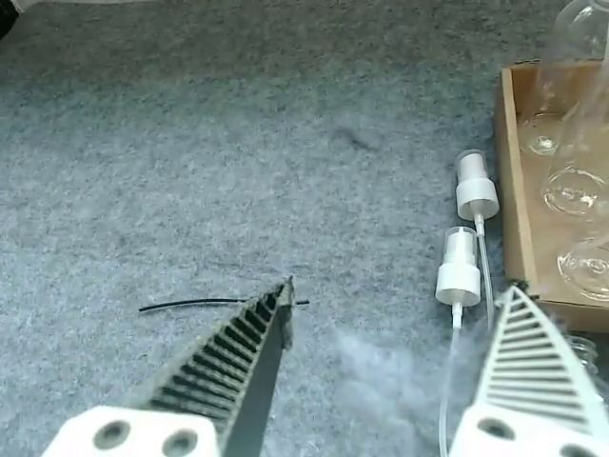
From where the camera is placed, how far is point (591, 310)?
19.6 cm

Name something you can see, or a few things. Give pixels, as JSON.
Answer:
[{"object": "thin black cable tie", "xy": [191, 302]}]

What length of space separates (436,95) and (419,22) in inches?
3.34

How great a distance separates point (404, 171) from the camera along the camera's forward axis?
0.953ft

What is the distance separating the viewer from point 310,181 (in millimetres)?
302

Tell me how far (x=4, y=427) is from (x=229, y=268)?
163mm

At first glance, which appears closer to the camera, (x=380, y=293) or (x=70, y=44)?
(x=380, y=293)

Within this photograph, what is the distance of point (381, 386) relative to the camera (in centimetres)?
22.8

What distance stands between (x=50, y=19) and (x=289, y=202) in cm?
38.3

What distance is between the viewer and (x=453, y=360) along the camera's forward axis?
0.746ft

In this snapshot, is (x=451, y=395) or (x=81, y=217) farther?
(x=81, y=217)

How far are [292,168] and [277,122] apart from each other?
0.160ft

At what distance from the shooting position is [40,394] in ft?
0.86

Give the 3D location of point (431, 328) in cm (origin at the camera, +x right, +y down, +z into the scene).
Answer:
(7.0, 5.5, 23.7)

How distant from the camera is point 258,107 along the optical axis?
13.67 inches

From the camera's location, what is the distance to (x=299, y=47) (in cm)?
37.2

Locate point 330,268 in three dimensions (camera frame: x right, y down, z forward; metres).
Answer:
(0.017, 0.025, 0.266)

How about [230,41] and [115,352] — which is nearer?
[115,352]
